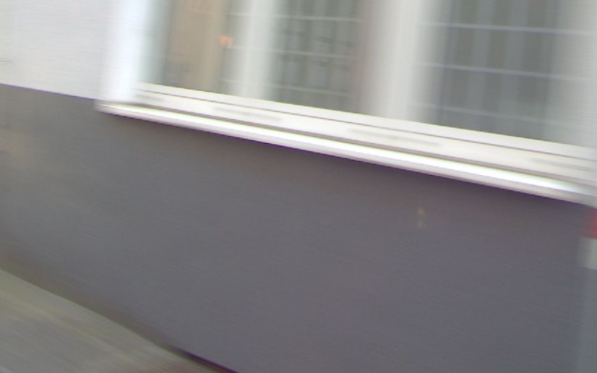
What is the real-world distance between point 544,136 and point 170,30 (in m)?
2.53

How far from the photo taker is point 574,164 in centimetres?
260

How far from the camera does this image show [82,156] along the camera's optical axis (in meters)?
4.48

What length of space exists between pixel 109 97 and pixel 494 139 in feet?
7.83

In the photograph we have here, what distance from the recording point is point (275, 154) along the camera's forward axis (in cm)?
348

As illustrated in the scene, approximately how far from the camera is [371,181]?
3068 mm

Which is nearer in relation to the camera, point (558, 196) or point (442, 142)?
point (558, 196)

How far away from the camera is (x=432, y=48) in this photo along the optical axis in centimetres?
304

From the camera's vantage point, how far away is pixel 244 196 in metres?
3.59

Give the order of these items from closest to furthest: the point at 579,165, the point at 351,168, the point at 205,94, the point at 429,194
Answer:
the point at 579,165, the point at 429,194, the point at 351,168, the point at 205,94

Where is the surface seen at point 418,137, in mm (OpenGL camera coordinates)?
(524, 205, -3097)

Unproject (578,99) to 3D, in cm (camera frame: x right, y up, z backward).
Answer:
(105, 31, -255)

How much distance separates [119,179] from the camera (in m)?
4.23

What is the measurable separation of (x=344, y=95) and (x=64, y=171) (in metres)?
7.69

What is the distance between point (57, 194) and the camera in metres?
4.65

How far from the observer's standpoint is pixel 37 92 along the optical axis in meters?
4.85

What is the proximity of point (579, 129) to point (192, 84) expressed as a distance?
2.32m

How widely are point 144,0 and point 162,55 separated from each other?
32cm

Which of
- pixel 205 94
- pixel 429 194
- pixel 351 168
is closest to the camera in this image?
pixel 429 194

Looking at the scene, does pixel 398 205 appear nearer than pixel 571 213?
No

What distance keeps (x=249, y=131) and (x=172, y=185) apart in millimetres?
515

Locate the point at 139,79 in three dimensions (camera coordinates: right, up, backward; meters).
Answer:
(-0.90, 0.61, -4.40)

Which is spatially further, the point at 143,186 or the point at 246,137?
the point at 143,186
